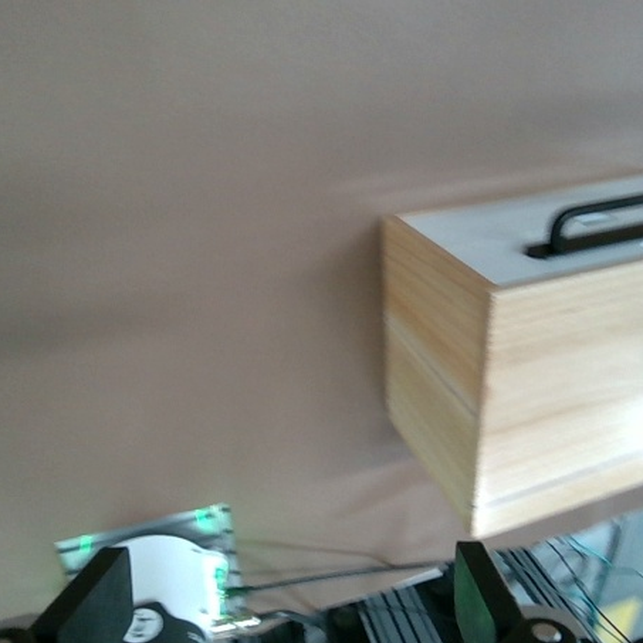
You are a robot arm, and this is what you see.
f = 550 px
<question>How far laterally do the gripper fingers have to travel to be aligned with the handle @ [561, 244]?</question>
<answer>Right 193 millimeters.</answer>
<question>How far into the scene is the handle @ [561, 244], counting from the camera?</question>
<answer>437 millimeters.</answer>
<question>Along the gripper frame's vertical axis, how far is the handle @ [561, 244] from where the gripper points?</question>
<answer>Up 119 millimeters.</answer>
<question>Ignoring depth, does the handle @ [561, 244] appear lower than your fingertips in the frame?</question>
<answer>No.</answer>
